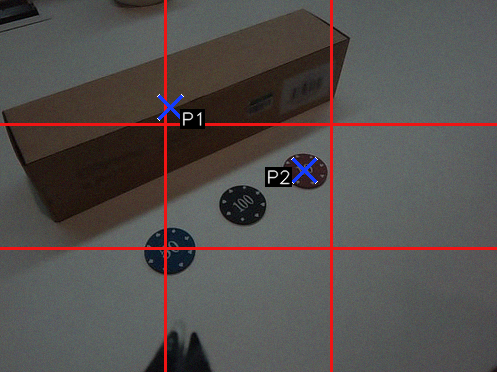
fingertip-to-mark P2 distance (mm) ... 274
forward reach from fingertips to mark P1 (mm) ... 228
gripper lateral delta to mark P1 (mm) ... 31 left
